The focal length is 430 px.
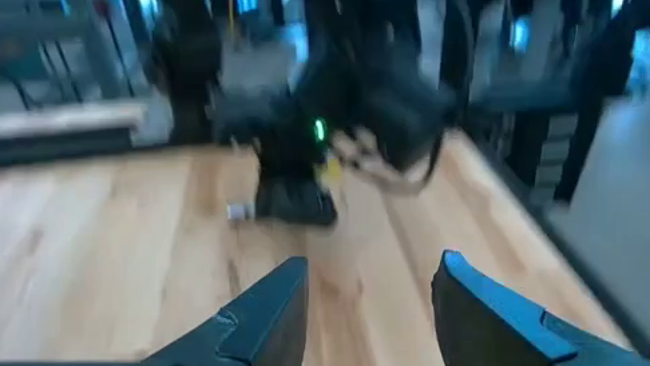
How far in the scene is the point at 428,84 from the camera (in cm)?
31.4

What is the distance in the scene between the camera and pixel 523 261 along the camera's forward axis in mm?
387

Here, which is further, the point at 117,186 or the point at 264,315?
the point at 117,186

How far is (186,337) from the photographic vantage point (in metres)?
0.064

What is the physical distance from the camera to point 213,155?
580mm

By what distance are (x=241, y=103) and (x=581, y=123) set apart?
0.523 m

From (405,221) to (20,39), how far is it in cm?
211.5

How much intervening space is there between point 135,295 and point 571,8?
2.975m

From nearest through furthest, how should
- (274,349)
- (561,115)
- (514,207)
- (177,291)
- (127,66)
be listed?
1. (274,349)
2. (177,291)
3. (514,207)
4. (561,115)
5. (127,66)

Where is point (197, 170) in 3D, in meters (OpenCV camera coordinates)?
(-0.160, -0.015, 0.550)

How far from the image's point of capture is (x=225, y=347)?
0.061 m

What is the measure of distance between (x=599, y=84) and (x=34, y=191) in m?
0.776

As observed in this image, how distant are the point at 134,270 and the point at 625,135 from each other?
241.8 cm

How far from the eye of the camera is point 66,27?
73.71 inches

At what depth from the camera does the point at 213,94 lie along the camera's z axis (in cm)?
57.5

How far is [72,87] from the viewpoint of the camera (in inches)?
90.78

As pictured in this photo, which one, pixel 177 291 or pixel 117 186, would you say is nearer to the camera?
pixel 177 291

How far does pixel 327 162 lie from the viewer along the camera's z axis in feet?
1.280

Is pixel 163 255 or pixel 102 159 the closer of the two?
pixel 163 255

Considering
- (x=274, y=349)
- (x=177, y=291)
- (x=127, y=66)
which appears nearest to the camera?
(x=274, y=349)

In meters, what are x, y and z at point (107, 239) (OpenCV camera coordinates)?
(-0.224, 0.059, 0.449)

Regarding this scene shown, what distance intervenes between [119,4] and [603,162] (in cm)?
246.1

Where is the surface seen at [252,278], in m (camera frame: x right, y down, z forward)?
(-0.066, 0.087, 0.393)
